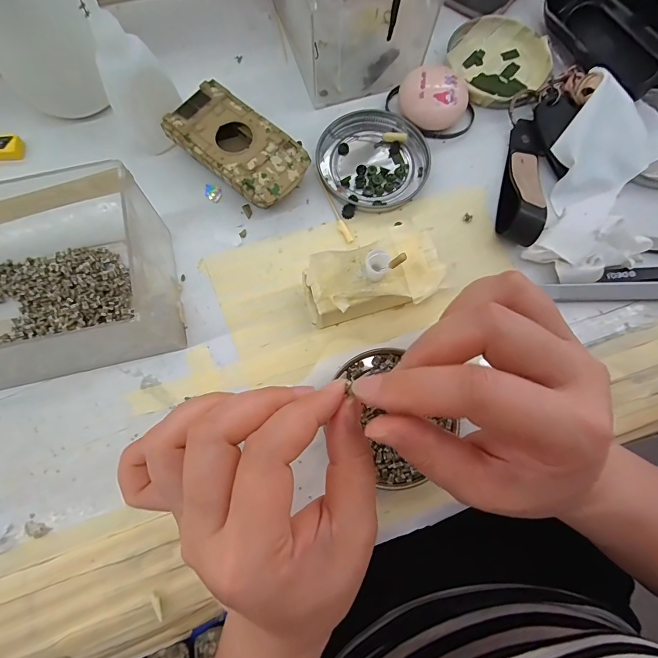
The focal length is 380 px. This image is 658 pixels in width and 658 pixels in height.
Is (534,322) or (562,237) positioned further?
(562,237)

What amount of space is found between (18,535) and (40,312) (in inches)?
5.09

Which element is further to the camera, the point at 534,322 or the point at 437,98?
the point at 437,98

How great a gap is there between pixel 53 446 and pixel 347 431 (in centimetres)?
18.9

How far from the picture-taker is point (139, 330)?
23.4cm

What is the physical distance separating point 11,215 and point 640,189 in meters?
0.41

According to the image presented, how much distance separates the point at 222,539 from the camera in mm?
131

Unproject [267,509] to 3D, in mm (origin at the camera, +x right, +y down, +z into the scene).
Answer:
(-21, 61, 128)

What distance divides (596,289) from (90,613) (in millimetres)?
349

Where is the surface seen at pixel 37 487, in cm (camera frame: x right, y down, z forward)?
(-17.0, 9.3, 22.2)

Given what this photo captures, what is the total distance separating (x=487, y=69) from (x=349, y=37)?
0.413ft

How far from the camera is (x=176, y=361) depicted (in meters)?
0.24

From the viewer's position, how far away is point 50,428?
0.754 ft

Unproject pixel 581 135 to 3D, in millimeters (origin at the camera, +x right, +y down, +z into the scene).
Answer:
(174, -133, 262)

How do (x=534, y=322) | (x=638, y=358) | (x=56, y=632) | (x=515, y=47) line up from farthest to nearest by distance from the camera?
(x=515, y=47) → (x=638, y=358) → (x=56, y=632) → (x=534, y=322)

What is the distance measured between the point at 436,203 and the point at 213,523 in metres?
0.24

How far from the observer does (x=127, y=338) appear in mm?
230

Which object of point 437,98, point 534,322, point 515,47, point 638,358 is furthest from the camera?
point 515,47

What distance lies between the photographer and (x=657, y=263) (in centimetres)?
25.5

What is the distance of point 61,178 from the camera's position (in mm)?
196

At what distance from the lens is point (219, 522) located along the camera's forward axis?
13.3 cm

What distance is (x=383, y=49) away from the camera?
0.27 metres

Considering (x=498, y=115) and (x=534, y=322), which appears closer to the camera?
(x=534, y=322)
